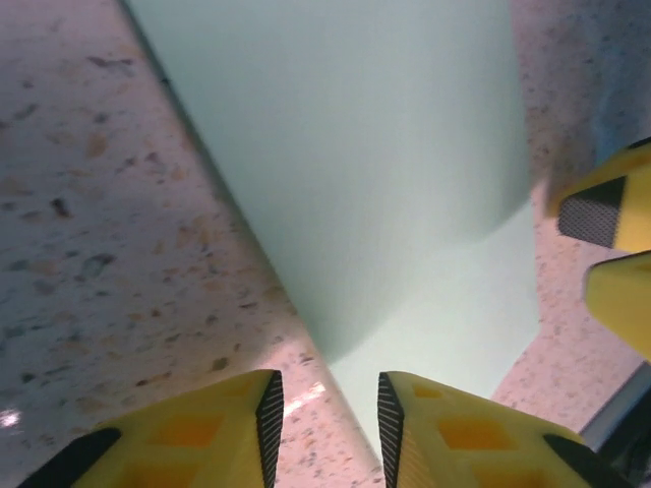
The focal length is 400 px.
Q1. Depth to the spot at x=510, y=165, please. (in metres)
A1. 0.133 metres from the camera.

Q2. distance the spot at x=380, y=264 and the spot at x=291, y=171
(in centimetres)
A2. That's roughly 4.0 centimetres.

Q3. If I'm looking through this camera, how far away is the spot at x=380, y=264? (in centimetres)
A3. That's 11.4 centimetres.

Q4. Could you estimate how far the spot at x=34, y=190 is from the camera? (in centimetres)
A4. Depth: 6.6 centimetres.

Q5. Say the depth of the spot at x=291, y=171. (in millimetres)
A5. I'd say 90 millimetres.

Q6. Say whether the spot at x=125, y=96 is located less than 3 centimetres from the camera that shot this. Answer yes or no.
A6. no

